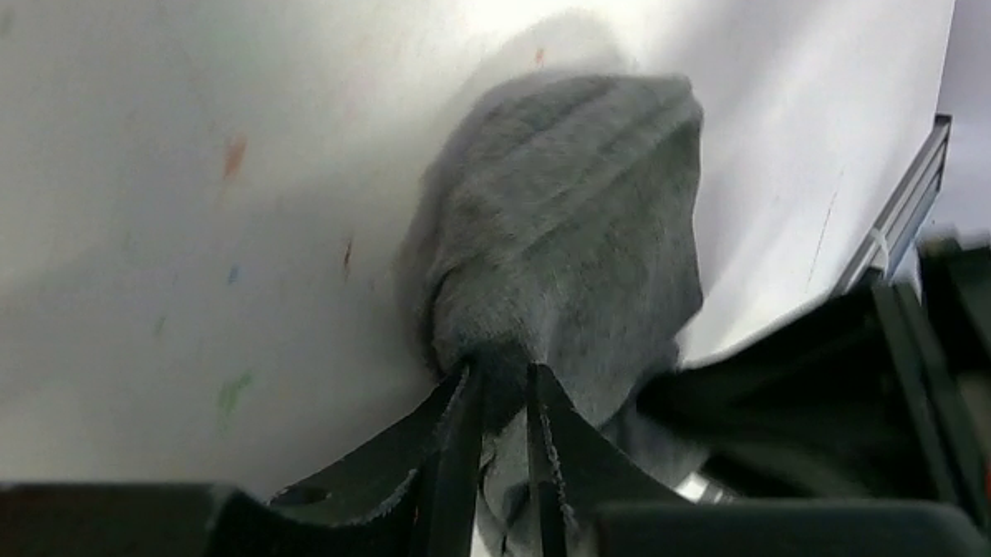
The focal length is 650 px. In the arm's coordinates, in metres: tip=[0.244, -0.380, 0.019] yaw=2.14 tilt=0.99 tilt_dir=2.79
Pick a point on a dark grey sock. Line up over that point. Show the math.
Dark grey sock: pixel (551, 251)
Spot straight below the gripper: (502, 374)
Gap right in the image ≈ 0.010 m
Gap up in the image ≈ 0.028 m
Image right, in the arm's axes = (cos(yaw), sin(yaw)) = (cos(2.14), sin(2.14)) = (-0.539, 0.842)
Image up, in the arm's axes = (-sin(yaw), cos(yaw)) = (-0.842, -0.539)
Move = gap right * image right + gap up * image up = 0.010 * (-0.539, 0.842) + 0.028 * (-0.842, -0.539) = (-0.029, -0.007) m
New position = tip + move = (0.244, -0.380) + (-0.029, -0.007) = (0.215, -0.387) m
Distance to move = sqrt((-0.029)^2 + (-0.007)^2) = 0.030 m
Already lined up (within 0.02 m)? 0.030 >= 0.02, so no
